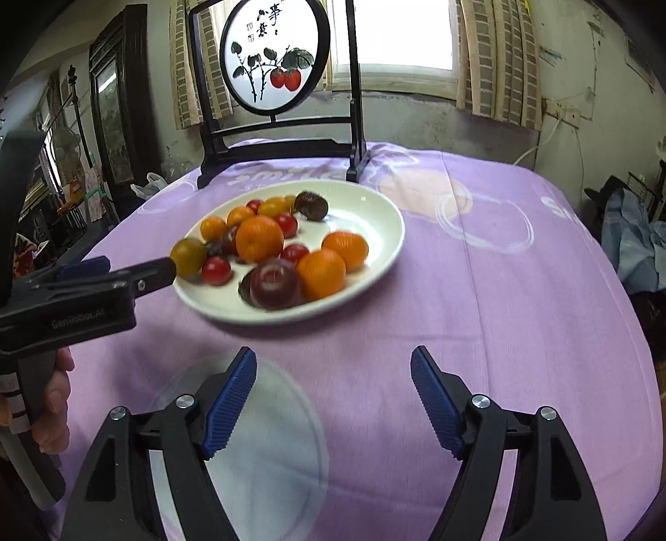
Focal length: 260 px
lens-to-plum at <275, 288> distance ... 16.7 cm
lens-to-point <155, 155> distance ... 117.3 cm
lens-to-point <419, 214> distance ... 32.4 cm
